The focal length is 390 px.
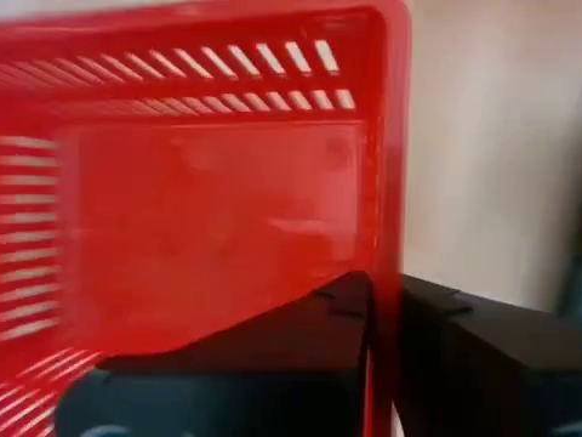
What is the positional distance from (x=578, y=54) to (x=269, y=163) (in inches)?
7.14

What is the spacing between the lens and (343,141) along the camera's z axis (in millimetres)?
182

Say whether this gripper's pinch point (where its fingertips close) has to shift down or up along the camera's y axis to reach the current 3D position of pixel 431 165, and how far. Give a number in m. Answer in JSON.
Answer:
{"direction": "up", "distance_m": 0.047}

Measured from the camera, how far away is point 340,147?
18.3cm

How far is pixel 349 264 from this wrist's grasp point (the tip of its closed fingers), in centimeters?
7.4

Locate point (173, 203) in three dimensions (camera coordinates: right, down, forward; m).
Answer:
(-0.058, -0.007, 0.202)

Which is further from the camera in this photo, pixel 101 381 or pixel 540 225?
pixel 540 225

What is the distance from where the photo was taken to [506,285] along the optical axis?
0.186 meters

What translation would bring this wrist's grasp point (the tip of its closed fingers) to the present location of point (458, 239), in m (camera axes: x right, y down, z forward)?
(0.062, -0.010, 0.079)

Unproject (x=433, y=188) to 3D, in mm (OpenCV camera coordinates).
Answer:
(71, -15, 190)

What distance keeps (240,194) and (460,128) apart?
116 mm

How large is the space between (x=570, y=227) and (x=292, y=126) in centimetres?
15.3

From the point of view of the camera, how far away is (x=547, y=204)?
0.191 metres

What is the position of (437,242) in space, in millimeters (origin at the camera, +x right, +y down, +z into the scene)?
(72, 12, 187)

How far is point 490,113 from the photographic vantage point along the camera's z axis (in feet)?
0.640

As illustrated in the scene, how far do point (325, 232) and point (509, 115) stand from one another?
11.6 centimetres

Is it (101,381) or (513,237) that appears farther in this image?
(513,237)

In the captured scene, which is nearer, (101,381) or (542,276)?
(101,381)

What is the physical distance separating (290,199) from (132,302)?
0.325ft

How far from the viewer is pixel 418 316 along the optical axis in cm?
7.3

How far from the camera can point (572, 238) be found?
0.191m

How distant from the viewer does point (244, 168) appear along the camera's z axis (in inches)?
7.59

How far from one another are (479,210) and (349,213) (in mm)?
68

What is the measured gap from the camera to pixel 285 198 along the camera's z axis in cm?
18.9

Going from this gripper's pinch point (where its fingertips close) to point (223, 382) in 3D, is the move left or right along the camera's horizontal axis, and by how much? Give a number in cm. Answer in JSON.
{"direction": "left", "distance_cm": 2.7}
